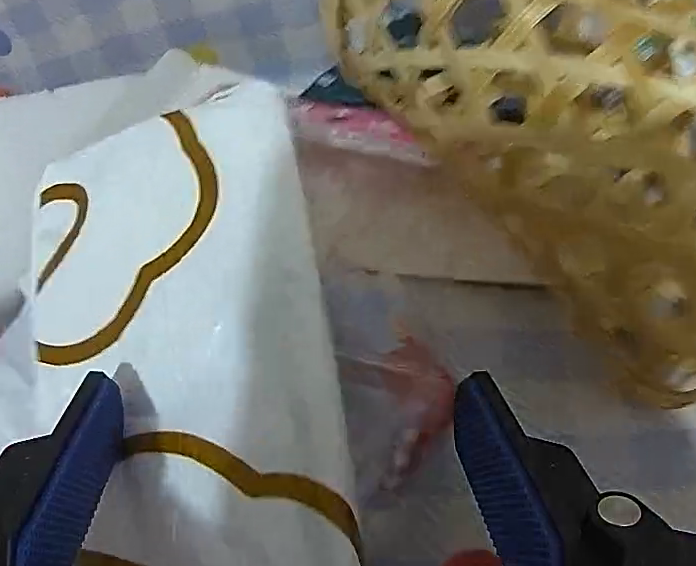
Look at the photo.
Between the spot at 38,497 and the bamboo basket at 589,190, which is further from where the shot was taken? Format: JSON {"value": "bamboo basket at 589,190"}
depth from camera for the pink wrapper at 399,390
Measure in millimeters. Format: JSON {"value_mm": 147}
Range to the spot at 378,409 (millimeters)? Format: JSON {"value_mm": 144}
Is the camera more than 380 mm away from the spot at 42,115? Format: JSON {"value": false}
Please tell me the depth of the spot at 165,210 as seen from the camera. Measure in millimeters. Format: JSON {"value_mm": 123}
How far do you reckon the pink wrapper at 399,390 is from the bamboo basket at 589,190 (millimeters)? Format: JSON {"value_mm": 66}
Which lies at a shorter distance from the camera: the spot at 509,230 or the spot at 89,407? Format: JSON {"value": "spot at 89,407"}
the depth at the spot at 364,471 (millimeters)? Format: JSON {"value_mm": 134}
